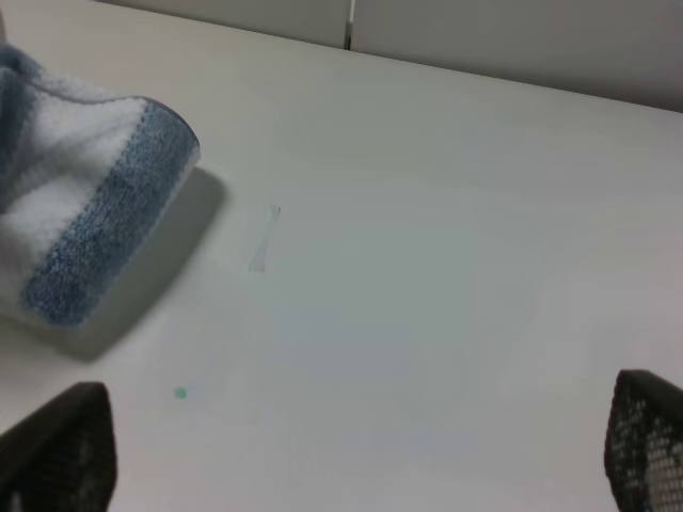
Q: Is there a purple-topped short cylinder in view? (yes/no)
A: No.
